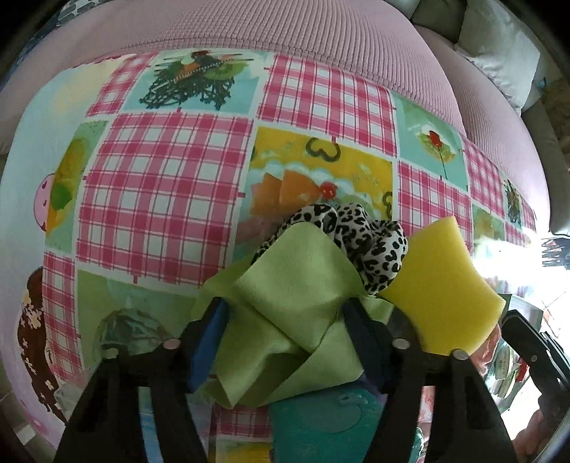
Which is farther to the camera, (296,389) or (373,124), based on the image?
(373,124)

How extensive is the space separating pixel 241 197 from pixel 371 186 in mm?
96

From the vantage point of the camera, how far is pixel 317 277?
10.8 cm

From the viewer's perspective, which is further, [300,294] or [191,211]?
[191,211]

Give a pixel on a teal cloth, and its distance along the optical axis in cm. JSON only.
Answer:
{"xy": [321, 424], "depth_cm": 8.9}

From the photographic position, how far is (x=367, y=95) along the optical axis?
6.30 inches

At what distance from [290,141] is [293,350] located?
135 millimetres

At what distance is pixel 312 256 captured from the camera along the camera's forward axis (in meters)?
0.109

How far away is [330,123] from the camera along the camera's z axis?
0.150m

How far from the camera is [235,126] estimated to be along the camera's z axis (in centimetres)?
13.6

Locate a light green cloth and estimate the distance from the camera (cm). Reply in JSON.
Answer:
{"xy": [285, 306], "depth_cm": 10.4}

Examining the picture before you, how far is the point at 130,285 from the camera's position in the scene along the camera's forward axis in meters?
0.116

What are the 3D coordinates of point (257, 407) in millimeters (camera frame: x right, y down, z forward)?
(-18, 111, 119)

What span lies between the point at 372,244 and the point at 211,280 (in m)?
0.090

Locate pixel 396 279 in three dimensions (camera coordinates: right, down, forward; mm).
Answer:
(68, 21, 119)

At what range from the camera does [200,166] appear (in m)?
0.129

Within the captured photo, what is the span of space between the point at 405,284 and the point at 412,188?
0.093 meters

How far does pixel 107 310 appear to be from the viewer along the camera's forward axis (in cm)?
11.1
